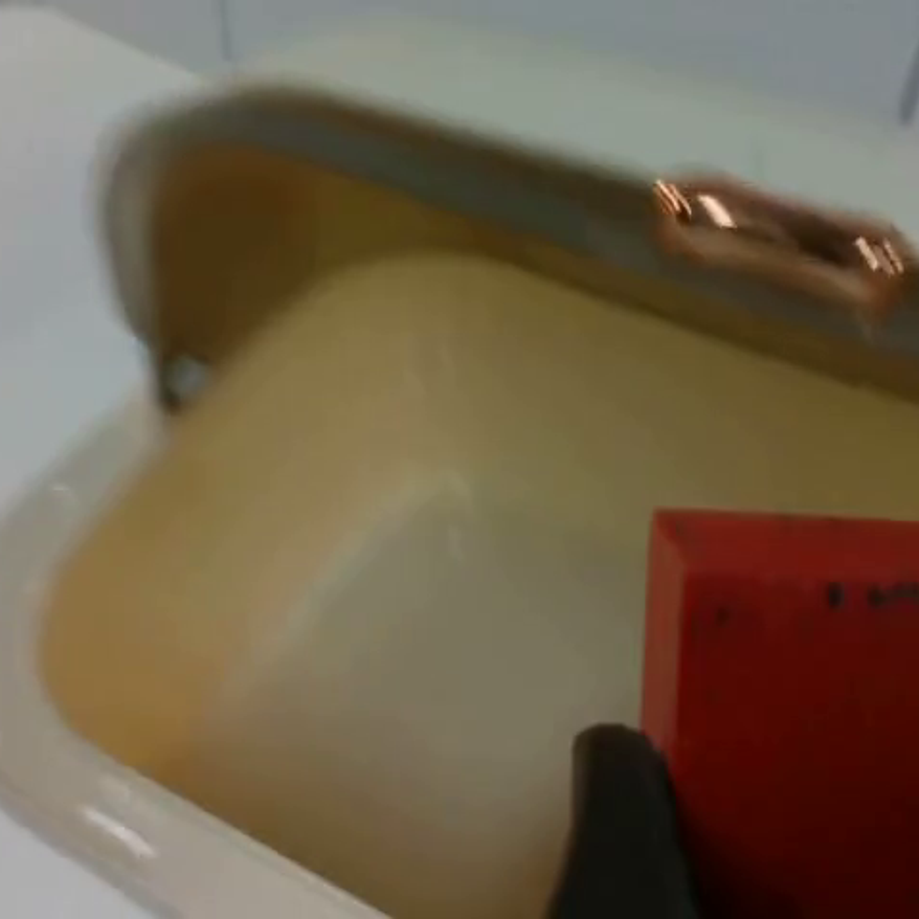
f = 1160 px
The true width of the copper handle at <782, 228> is 1.6 centimetres.
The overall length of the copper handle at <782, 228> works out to 5.1 centimetres.
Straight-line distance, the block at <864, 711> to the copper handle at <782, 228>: 14.2 centimetres.
